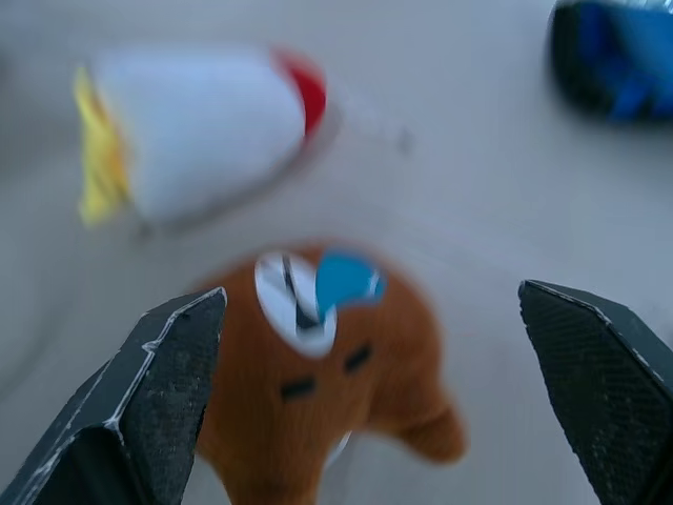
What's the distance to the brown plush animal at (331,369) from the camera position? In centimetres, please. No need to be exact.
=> 12
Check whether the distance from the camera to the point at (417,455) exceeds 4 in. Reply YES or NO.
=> YES
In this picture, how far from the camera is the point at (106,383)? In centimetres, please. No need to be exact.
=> 6
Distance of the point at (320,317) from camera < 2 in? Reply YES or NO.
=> NO
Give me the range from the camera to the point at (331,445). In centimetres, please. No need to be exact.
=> 12
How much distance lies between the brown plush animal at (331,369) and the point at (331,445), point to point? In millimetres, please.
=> 21
